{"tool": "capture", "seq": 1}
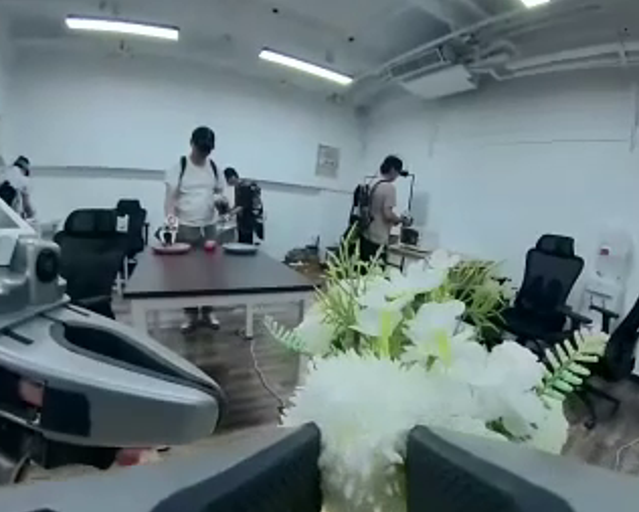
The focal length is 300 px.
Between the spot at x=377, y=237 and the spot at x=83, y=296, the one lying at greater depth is the spot at x=377, y=237.
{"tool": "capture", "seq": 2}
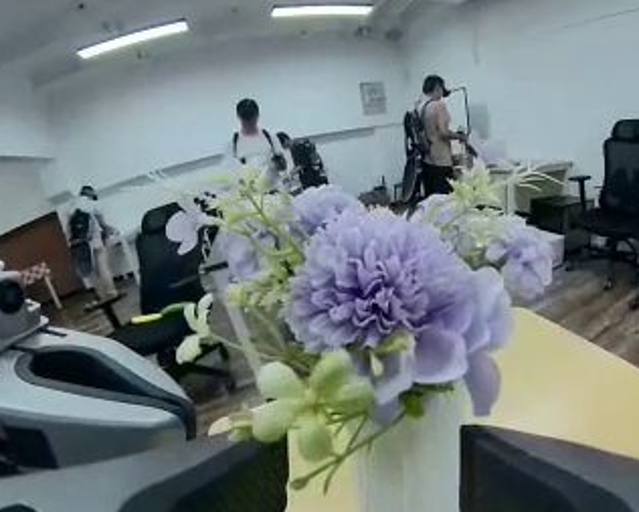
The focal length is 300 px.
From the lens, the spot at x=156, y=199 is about four hundred ninety-six centimetres away.
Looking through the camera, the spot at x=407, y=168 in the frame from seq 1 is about four hundred eighty-eight centimetres away.
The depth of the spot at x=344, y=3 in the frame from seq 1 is three hundred seventeen centimetres.
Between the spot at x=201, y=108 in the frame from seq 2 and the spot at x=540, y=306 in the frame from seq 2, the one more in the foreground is the spot at x=540, y=306 in the frame from seq 2.
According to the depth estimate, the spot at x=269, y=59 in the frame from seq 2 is four hundred seventy-four centimetres from the camera.
